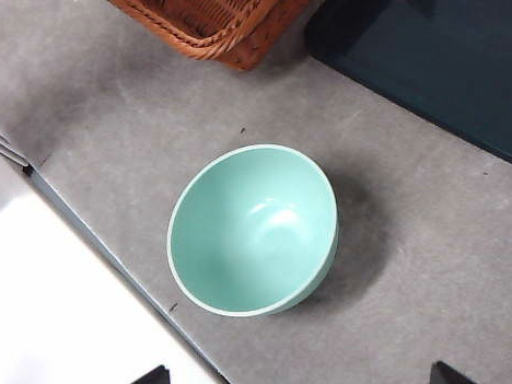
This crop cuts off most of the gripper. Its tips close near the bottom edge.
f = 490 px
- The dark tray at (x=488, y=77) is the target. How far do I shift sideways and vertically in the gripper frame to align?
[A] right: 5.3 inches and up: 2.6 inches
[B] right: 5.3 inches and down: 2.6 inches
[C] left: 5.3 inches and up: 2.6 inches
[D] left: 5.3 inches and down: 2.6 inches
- [A]
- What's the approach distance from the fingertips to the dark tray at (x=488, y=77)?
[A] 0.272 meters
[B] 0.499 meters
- [A]
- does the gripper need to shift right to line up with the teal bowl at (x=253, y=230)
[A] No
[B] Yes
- [A]
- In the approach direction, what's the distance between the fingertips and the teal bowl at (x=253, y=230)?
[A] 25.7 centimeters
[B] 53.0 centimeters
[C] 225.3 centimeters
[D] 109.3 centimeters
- [A]
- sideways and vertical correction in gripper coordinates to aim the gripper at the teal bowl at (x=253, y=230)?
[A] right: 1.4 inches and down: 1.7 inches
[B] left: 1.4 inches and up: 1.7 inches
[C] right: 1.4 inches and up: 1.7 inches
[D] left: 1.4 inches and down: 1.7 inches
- [D]
